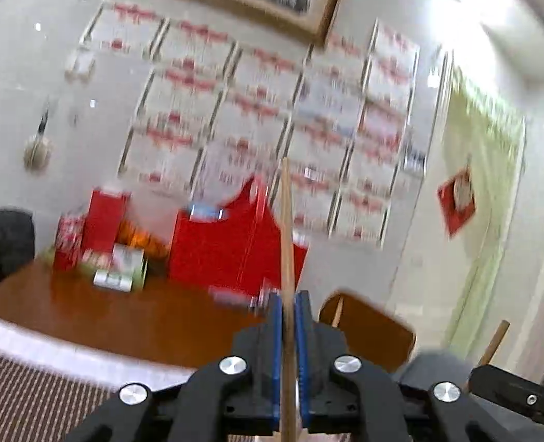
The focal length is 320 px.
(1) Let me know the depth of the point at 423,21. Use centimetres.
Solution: roughly 130.3 cm
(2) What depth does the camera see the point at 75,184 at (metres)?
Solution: roughly 0.925 m
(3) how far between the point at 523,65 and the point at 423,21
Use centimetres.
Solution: roughly 111.8 cm
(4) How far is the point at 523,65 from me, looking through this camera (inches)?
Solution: roughly 63.6 in
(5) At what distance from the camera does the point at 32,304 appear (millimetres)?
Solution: roughly 468 mm
